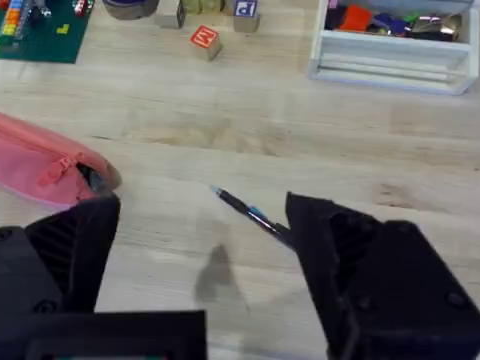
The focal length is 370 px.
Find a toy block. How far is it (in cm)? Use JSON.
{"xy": [203, 37], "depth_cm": 48.4}
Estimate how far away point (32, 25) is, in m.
0.564
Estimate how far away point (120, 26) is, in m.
0.548
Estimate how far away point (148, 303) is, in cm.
41.4
